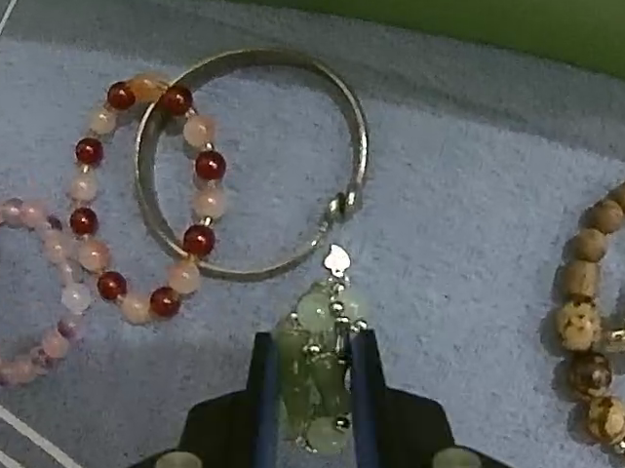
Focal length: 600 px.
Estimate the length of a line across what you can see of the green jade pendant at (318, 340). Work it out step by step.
Real span ≈ 5.0 cm
Opposite edges: (302, 446), (333, 245)
Span in the image = √((333 - 302)² + (446 - 245)²) = 203 px
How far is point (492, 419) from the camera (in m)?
0.133
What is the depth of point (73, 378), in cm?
15.5
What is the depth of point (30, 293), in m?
0.163
